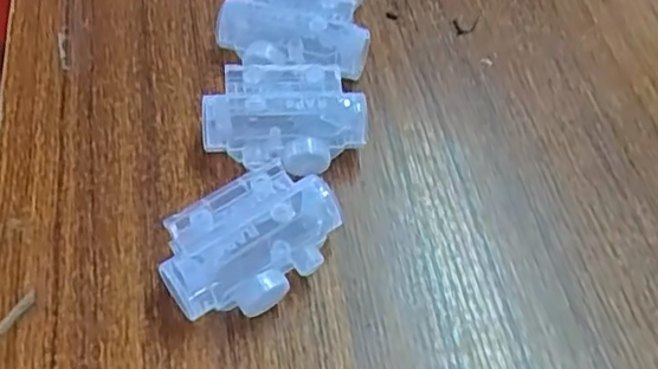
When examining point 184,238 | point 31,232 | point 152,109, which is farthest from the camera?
point 152,109

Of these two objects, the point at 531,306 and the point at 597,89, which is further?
the point at 597,89

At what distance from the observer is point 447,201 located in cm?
29.5

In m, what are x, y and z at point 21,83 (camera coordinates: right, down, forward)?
(-0.141, -0.047, 0.314)

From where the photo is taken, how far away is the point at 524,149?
31.4 cm

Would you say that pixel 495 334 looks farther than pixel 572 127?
No

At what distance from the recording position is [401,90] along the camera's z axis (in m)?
0.33

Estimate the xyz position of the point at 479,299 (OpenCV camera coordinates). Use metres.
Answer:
(0.060, 0.046, 0.272)

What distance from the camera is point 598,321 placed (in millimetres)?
269

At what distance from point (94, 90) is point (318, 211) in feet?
0.42

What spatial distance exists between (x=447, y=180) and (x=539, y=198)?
4.1cm

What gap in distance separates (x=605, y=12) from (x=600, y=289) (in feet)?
0.54

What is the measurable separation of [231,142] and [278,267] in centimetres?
6.3

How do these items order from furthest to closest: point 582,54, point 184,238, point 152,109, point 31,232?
point 582,54 → point 152,109 → point 31,232 → point 184,238

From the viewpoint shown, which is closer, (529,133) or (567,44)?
(529,133)

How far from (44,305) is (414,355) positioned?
0.14 meters

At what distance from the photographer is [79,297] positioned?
26.3 cm

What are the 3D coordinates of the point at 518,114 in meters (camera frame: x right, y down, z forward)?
(0.090, -0.033, 0.325)

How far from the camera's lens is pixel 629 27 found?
359mm

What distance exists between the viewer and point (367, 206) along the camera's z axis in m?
0.29

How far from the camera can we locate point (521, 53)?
34.8 cm

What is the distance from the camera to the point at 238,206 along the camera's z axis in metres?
0.26

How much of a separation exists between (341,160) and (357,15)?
9.4cm
